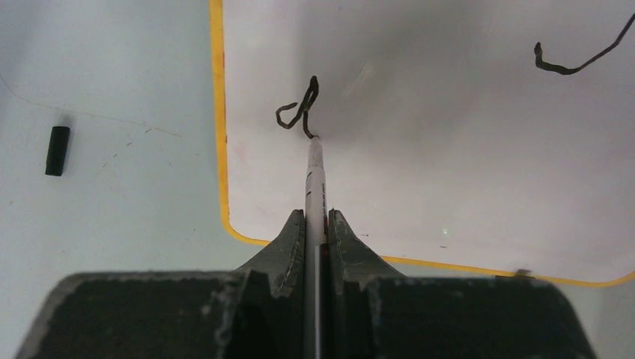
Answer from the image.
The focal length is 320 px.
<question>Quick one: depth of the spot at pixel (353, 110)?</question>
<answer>17.6cm</answer>
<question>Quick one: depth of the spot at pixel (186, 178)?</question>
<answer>28.2cm</answer>
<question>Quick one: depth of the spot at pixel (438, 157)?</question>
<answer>19.7cm</answer>
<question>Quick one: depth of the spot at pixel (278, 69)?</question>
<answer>16.2cm</answer>
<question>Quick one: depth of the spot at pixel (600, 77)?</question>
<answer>15.9cm</answer>
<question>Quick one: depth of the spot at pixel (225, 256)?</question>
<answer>28.2cm</answer>
